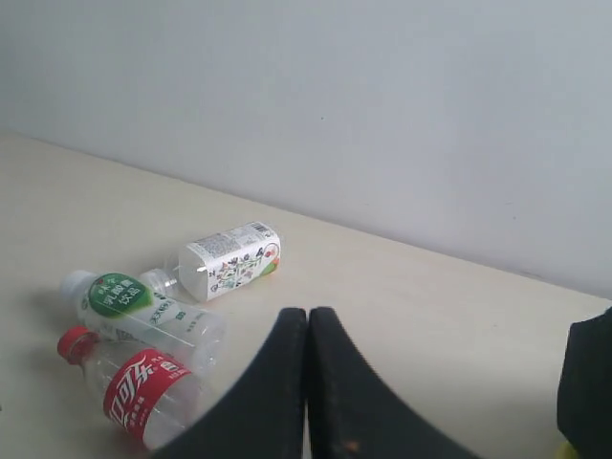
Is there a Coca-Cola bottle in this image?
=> yes
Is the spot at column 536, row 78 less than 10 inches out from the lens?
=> no
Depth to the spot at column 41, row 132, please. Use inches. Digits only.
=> 34.8
